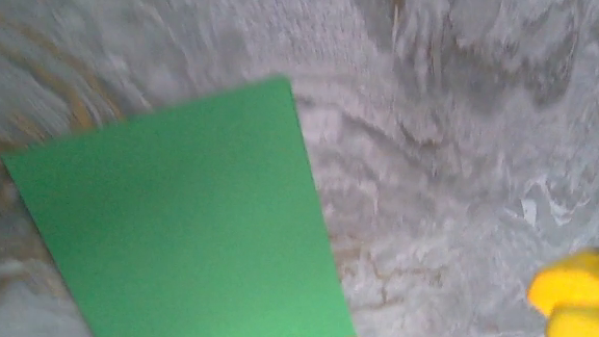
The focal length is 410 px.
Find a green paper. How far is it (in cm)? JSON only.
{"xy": [178, 216], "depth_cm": 13.9}
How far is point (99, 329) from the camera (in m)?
0.126
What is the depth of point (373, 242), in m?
0.207
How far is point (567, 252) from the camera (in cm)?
40.2
